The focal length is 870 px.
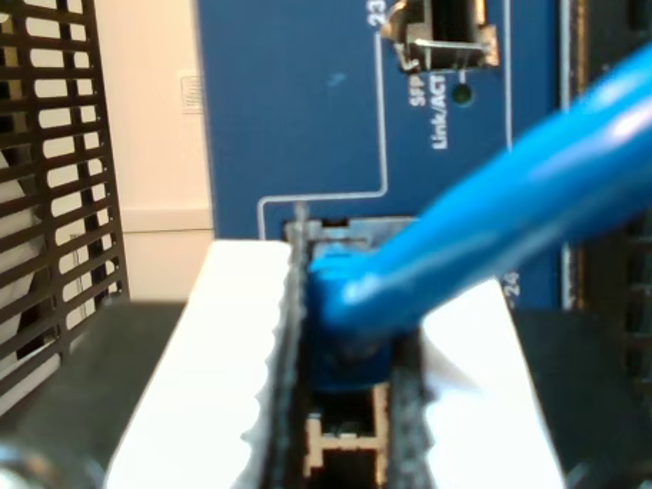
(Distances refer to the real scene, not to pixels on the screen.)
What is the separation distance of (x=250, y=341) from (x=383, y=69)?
0.040 m

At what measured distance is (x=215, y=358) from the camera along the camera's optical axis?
0.274 feet

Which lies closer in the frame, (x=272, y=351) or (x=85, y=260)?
(x=272, y=351)

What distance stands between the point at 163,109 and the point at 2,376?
1527 millimetres

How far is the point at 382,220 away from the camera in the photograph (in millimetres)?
110

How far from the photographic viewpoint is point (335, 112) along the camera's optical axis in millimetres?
107

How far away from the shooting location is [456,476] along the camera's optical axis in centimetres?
6.8

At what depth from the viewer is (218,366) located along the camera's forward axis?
82mm

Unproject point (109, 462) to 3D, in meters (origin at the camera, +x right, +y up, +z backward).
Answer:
(-0.017, -0.017, -0.070)

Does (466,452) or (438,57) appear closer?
(466,452)

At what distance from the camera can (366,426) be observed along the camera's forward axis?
0.120m

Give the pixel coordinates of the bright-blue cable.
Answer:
(651, 110)

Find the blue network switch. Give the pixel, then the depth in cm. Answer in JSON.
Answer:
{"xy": [286, 89], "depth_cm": 10.7}

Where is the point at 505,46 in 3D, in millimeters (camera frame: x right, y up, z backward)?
(22, 24, -105)

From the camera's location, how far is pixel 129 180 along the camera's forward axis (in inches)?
74.21

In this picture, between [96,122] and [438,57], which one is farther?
[96,122]

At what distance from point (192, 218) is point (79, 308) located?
4.549ft

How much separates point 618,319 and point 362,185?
0.116 ft

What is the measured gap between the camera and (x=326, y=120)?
4.24 inches
